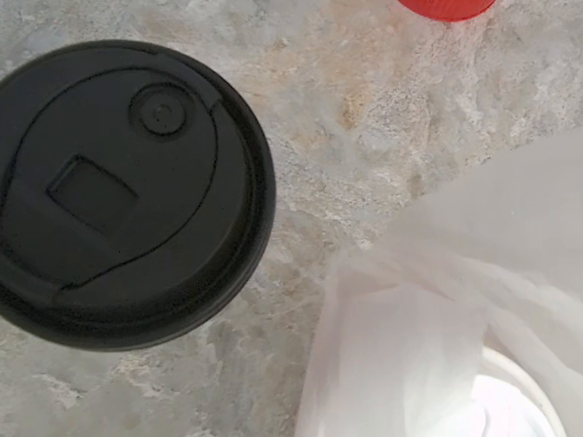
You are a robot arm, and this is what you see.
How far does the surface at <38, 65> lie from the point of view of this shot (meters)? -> 0.185 meters.
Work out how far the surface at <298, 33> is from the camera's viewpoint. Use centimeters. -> Depth: 38.8 centimeters.
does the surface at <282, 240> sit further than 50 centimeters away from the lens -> no
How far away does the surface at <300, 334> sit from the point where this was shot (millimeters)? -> Looks like 348 millimeters.
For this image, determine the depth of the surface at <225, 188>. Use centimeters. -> Around 17.9 centimeters.
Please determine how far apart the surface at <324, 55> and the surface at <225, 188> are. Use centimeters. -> Looks like 23.0 centimeters.
